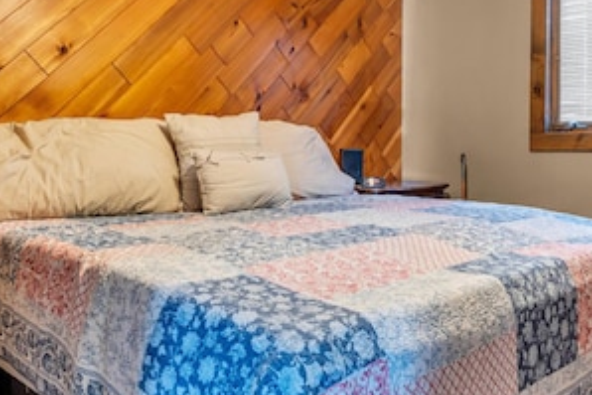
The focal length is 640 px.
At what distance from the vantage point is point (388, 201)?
286 cm

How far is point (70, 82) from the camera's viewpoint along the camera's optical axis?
9.39ft

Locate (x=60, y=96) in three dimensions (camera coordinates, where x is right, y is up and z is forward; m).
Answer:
(-1.00, 0.45, 2.84)

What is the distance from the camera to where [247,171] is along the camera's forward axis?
2.56m

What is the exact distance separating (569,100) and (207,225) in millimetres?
2331

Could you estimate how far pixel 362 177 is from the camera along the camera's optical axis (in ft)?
12.4

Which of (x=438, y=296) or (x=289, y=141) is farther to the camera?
(x=289, y=141)

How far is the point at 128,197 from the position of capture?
2.43 metres

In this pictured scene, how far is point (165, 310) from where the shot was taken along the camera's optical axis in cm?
128

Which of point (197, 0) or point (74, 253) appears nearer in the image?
point (74, 253)

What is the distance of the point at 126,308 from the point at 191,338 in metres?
0.28

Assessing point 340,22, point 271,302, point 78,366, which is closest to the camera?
point 271,302

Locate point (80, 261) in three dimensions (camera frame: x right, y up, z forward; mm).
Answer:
(-526, -151, 1665)

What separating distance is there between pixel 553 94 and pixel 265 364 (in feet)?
9.89

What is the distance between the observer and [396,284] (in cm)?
133

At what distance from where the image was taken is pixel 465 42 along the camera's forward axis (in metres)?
3.83

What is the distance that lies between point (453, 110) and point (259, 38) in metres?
1.34

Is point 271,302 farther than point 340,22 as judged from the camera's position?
No

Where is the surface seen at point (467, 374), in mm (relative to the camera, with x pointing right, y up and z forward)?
(337, -342, 1241)

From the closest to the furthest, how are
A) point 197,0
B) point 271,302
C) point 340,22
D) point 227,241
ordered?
1. point 271,302
2. point 227,241
3. point 197,0
4. point 340,22

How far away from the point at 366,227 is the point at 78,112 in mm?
1491

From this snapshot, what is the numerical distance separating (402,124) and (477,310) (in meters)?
3.09

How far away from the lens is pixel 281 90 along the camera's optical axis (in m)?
3.59
